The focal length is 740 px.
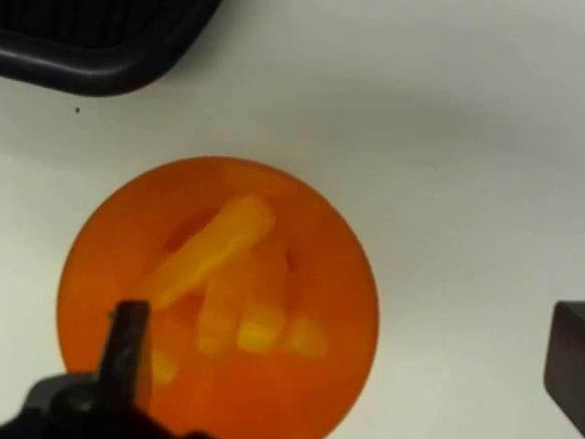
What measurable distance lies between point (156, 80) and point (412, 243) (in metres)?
0.10

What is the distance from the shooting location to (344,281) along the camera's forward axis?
218mm

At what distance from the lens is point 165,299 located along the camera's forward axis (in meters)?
0.22

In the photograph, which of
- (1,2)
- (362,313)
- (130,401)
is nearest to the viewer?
(130,401)

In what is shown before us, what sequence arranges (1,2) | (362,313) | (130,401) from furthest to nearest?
(1,2) → (362,313) → (130,401)

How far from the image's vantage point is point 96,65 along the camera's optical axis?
0.23 m

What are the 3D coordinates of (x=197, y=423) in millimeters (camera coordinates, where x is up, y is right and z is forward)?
(-59, -27, 210)

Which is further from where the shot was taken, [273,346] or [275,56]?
[275,56]

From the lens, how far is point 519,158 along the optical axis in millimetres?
266

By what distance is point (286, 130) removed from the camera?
261 millimetres

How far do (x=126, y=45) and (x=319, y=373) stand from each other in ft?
0.38

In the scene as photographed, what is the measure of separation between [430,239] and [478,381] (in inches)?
2.10

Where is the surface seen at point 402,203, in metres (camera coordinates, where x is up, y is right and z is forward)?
(0.005, 0.038, 0.265)

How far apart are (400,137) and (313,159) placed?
1.21 inches

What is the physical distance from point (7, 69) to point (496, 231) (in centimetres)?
17.4

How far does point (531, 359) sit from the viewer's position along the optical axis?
0.888 feet

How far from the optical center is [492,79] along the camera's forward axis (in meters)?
0.26

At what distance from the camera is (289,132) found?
0.855 feet

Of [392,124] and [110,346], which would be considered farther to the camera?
[392,124]

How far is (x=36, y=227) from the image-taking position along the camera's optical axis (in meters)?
0.26

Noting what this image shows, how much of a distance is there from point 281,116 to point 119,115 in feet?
0.19

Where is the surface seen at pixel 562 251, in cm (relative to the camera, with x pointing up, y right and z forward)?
(-1.1, 9.2, 26.9)

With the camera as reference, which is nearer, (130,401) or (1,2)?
(130,401)
